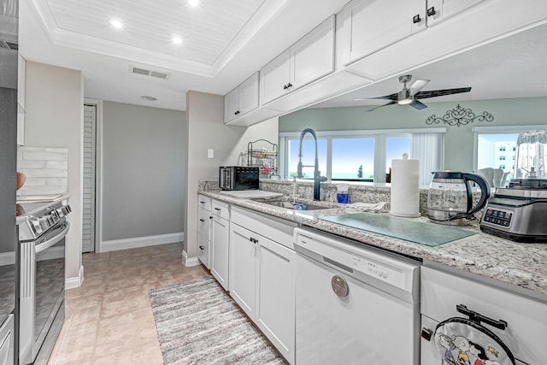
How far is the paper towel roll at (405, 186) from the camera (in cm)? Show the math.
Edge pixels: (405, 154), (405, 217)
Physical span ≈ 32.9 cm
Span in pixels = 217 - 154 = 63 px
Focal length ≈ 250 px
Depth = focal length × physical span / span in pixels = 250 × 32.9 / 63 = 130.6 cm
